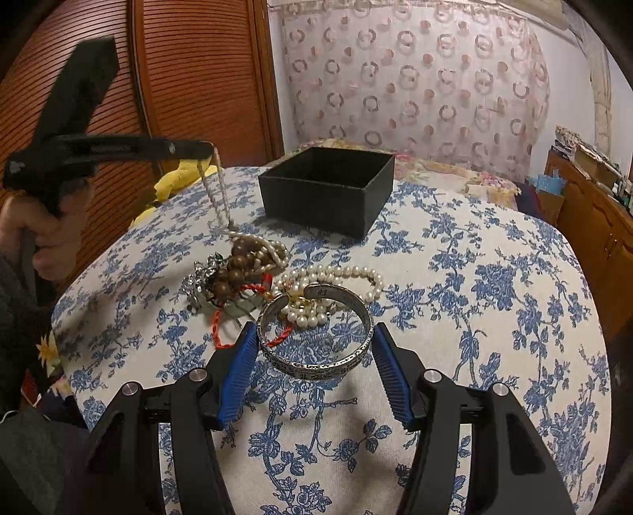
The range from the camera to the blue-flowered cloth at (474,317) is 16.3 centimeters.
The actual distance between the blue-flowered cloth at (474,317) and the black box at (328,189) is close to 17.4 centimeters.
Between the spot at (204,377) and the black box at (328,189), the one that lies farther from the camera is the black box at (328,189).
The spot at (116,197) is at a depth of 63.5 centimeters.
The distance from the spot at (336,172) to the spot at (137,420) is 35.2 centimeters.
